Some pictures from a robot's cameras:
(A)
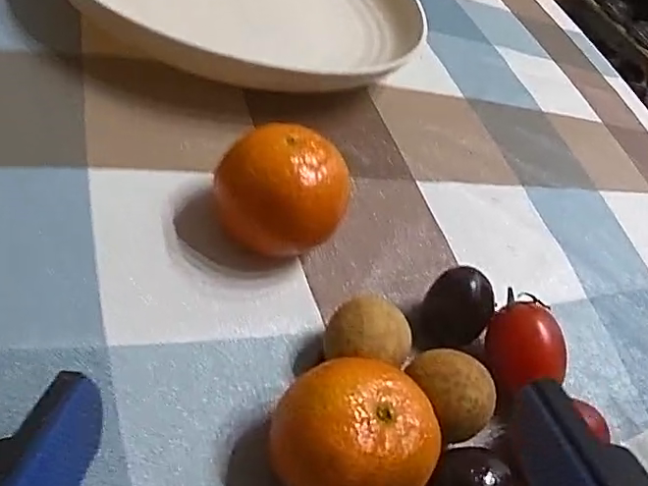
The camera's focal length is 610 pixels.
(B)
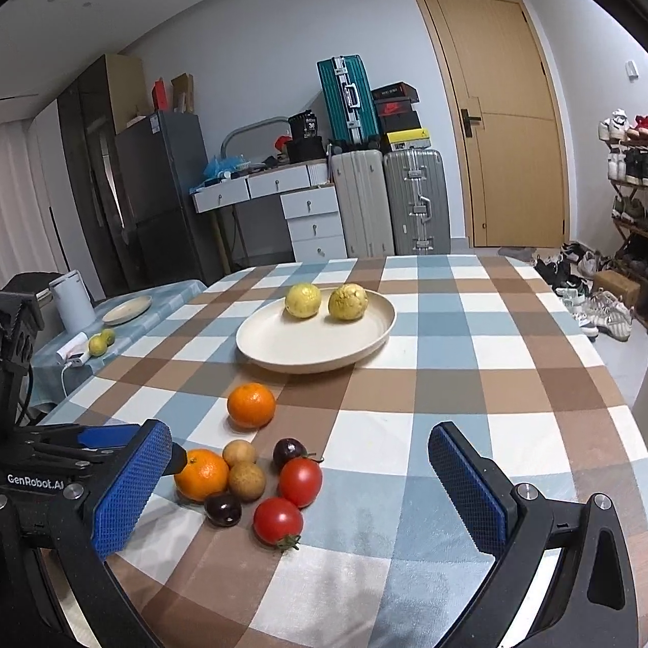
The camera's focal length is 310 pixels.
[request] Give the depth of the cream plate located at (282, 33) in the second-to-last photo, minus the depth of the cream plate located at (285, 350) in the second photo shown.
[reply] -3.7 in.
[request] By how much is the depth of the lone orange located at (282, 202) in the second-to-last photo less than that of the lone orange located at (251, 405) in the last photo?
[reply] 3.4 in.
